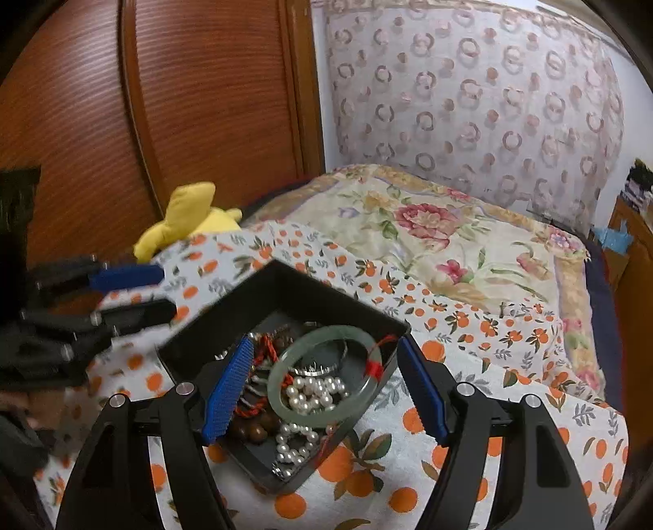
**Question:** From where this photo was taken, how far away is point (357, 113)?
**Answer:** 172.0 cm

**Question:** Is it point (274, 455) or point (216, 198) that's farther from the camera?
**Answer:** Point (216, 198)

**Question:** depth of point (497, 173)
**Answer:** 137.1 cm

